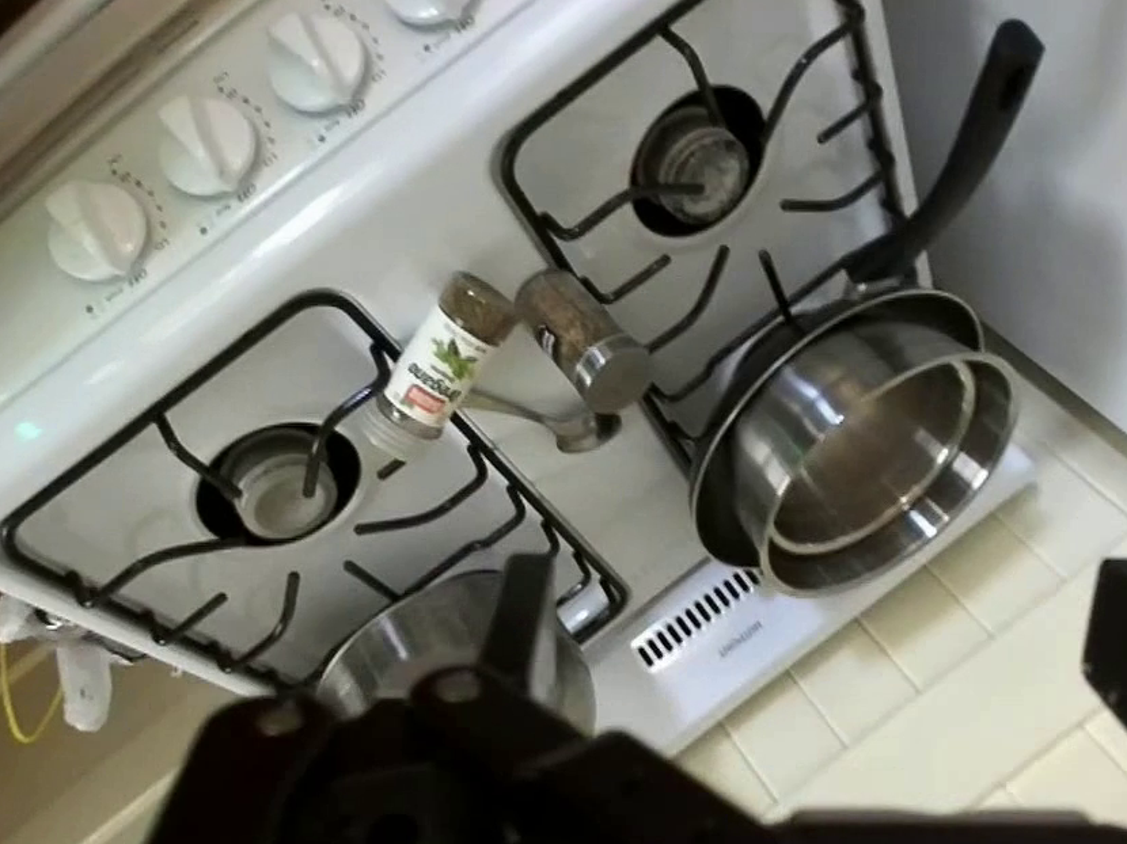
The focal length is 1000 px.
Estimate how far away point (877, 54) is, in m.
0.614
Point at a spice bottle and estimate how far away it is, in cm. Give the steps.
Location: (437, 367)
Edges: (405, 346), (469, 389)
Apparent size = sqrt((469 - 405)^2 + (389 - 346)^2) = 77 px
Real size ≈ 4.4 cm
Distance = focal length * real size / apparent size = 1000 * 4.4 / 77 = 57.1 cm
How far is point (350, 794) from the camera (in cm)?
10.9
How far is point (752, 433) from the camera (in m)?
0.638
